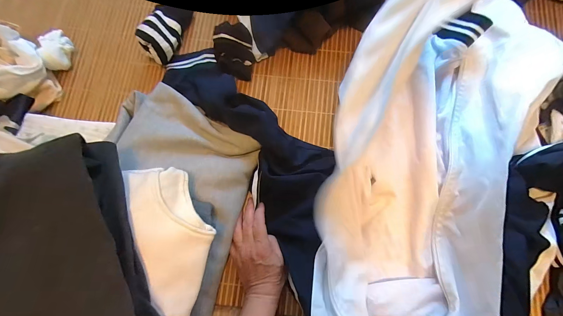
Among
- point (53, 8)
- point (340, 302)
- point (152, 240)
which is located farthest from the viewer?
point (53, 8)

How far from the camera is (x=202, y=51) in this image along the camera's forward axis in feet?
1.690

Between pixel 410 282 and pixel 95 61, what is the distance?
709mm

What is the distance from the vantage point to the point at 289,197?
0.442m

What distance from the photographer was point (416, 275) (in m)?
0.394

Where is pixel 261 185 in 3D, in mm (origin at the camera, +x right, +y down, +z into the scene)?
(-34, 47, 428)

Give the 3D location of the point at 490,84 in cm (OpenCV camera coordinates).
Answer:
(35.6, -12.6, 42.9)

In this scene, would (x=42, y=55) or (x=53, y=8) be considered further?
(x=53, y=8)

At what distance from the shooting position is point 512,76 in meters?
0.410

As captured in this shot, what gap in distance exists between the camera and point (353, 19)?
52.0 cm

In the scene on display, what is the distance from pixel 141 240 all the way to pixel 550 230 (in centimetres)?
56.5

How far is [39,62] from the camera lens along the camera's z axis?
448mm

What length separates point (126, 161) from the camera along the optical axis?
0.365 meters

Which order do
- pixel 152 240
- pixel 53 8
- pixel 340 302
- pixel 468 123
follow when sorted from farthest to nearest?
pixel 53 8 → pixel 468 123 → pixel 340 302 → pixel 152 240

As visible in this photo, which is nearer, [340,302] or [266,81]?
[340,302]

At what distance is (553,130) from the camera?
0.432 meters

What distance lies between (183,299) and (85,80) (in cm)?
47.3

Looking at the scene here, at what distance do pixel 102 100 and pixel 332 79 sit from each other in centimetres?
45.4

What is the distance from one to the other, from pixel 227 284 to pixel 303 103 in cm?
34.9

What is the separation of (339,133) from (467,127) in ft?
0.755

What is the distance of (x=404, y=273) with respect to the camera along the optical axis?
405 mm

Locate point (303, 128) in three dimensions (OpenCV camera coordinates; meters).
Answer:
(0.041, -0.055, 0.472)

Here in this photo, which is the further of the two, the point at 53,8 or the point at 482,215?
the point at 53,8
